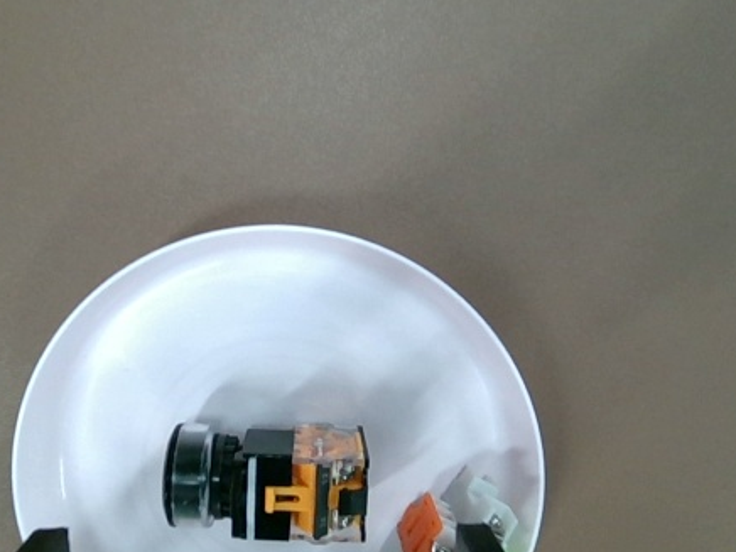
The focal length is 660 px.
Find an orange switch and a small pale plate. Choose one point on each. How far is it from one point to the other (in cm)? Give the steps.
Orange switch: pixel (270, 483), depth ≈ 20.9 cm
Small pale plate: pixel (270, 323), depth ≈ 23.4 cm
Offset across the image ≈ 5.1 cm
Depth offset = 23.4 − 20.9 = 2.5 cm
Straight-line distance = √(offset across the image² + depth offset²) = √(5.1² + 2.5²) = 5.7 cm
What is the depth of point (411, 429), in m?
0.24
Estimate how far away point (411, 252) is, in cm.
23.3
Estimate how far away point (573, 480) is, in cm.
24.5
